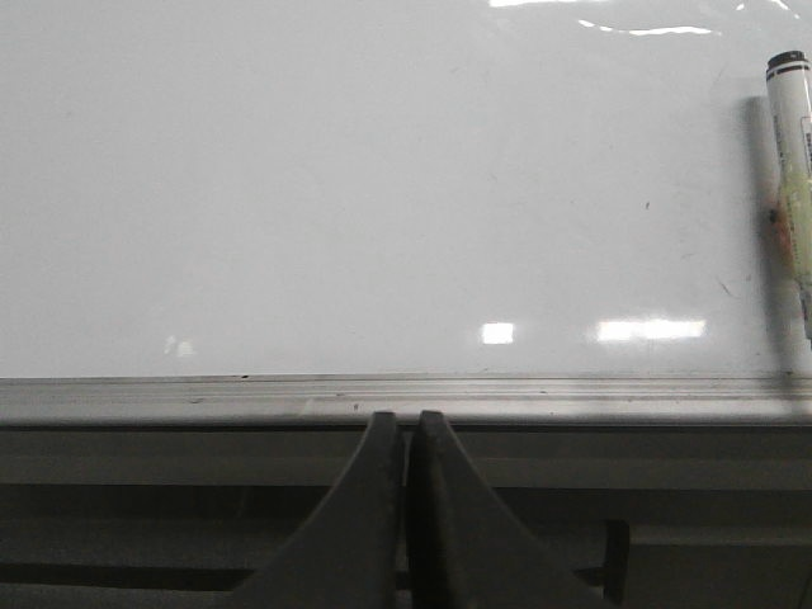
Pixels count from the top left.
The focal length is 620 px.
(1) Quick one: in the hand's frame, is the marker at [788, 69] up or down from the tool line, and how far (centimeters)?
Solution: Up: 6.2 centimeters.
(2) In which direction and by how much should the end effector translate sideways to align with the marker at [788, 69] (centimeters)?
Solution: Right: 16.0 centimeters.
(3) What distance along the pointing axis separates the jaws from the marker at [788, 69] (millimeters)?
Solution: 174 millimeters.
